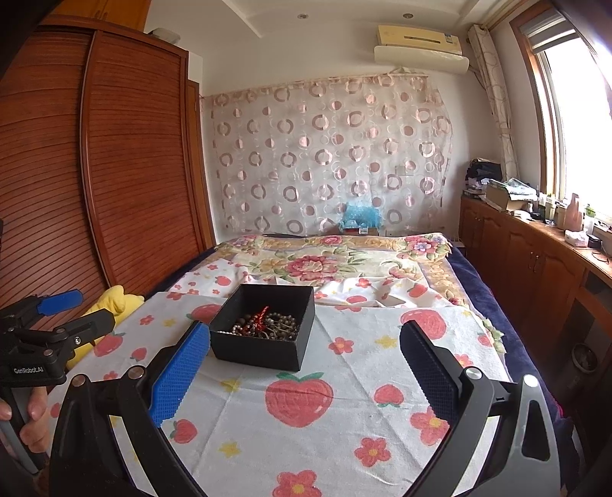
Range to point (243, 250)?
around 1.37 meters
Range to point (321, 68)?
around 1.62 meters
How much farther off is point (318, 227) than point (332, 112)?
around 0.43 meters
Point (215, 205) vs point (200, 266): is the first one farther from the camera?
yes
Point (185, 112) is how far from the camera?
around 1.09 meters
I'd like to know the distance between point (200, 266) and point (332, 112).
around 1.64 meters
